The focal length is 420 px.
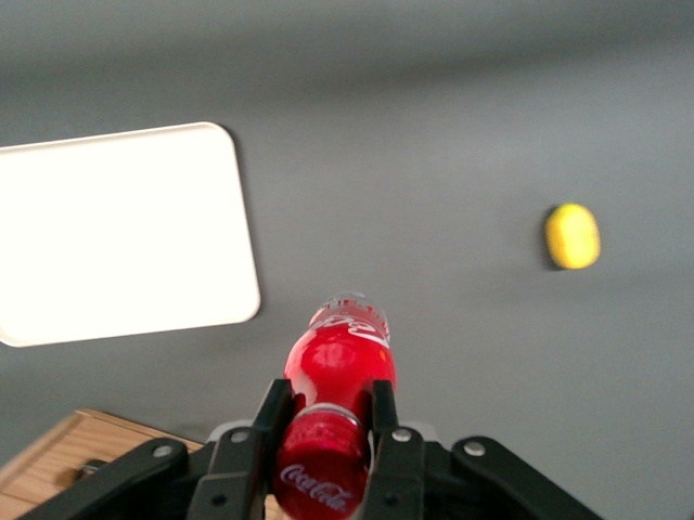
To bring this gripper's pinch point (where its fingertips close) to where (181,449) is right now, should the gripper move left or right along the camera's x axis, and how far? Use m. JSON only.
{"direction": "left", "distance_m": 0.033}

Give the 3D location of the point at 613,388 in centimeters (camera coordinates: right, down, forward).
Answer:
(38.0, 18.6, 60.1)

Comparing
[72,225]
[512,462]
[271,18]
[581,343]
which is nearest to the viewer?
[512,462]

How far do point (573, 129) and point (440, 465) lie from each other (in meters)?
0.544

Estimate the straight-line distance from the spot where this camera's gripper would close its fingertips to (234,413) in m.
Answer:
0.501

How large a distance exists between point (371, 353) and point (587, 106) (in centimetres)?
52.1

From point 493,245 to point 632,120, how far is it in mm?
233

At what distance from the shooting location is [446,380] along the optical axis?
59.4 cm

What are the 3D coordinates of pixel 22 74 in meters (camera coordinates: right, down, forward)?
(-0.400, -0.227, 0.503)

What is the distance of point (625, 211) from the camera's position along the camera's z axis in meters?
0.550

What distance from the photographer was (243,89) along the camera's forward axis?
1.678ft

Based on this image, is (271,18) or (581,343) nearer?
(271,18)

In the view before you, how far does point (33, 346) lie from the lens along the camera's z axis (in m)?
0.575

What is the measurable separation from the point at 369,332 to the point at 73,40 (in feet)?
1.828

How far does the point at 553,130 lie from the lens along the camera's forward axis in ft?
1.731

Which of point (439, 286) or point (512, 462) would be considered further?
point (439, 286)

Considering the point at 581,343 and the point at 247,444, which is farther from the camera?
the point at 581,343

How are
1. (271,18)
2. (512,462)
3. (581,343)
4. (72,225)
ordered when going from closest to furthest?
(512,462) → (271,18) → (72,225) → (581,343)

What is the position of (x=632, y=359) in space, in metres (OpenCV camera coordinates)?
(0.402, 0.141, 0.592)

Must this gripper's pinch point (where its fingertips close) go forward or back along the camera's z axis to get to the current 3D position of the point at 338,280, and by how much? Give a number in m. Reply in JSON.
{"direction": "forward", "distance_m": 0.408}

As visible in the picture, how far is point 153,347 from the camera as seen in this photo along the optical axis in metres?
0.578

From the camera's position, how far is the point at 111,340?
1.886ft

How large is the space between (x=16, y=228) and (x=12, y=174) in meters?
0.068

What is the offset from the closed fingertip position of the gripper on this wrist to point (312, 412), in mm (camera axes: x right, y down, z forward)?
(-2, -10, -35)

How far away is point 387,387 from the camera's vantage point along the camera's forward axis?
13.9 centimetres

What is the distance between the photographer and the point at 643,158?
536 millimetres

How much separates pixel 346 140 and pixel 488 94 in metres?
0.186
